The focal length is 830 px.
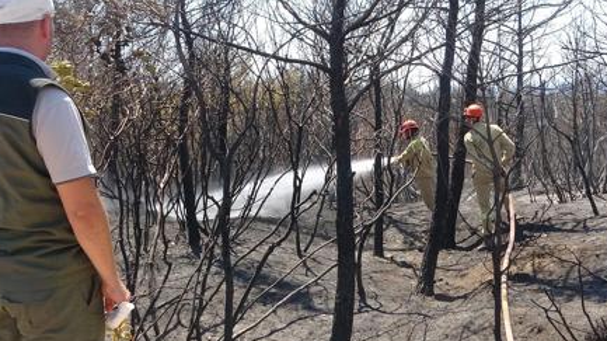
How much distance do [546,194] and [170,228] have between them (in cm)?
675

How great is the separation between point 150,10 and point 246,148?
260 centimetres

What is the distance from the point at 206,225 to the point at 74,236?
224 inches

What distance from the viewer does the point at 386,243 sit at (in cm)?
1212

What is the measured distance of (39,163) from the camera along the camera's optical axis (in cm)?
229

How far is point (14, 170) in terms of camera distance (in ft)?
7.52

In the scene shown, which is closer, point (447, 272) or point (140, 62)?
point (140, 62)

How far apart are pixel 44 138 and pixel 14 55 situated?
289 mm

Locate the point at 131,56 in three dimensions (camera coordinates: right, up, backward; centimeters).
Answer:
(-149, 98, -713)

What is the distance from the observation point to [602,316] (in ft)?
21.9

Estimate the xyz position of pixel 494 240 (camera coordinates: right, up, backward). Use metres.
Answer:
(1.12, -0.41, -4.86)

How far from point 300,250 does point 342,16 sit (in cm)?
570

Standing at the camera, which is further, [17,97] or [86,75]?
[86,75]

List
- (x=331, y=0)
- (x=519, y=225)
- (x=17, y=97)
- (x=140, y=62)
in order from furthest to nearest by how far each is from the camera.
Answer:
(x=519, y=225), (x=140, y=62), (x=331, y=0), (x=17, y=97)

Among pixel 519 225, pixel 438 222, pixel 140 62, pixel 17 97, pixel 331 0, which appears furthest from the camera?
pixel 519 225

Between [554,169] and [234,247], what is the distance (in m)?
10.1

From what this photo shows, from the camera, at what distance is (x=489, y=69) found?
748cm

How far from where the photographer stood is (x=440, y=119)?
7.72 meters

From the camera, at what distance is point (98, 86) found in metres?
7.09

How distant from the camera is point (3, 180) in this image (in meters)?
2.30

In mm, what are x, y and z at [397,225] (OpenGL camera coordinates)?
(1469, -856, -12916)

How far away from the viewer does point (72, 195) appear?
221cm

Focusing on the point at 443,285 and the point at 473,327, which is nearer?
the point at 473,327
